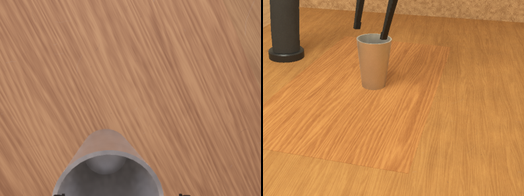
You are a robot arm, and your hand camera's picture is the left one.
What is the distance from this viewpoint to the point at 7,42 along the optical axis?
0.814 ft

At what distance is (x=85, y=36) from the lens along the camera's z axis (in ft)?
0.842

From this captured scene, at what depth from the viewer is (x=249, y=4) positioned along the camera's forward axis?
27.4 cm

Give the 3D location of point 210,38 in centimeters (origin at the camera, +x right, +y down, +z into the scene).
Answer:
(8.6, -6.3, 27.2)

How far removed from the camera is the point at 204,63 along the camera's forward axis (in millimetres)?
275

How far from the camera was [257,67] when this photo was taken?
0.283 m

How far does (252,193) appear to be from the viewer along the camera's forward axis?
298 millimetres

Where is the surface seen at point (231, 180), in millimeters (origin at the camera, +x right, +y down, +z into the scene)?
(115, 95, 293)

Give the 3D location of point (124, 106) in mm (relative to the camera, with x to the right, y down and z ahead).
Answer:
(-6, 10, 269)

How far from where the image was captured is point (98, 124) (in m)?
0.268

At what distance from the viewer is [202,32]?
0.888 ft

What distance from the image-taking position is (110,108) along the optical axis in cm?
26.8
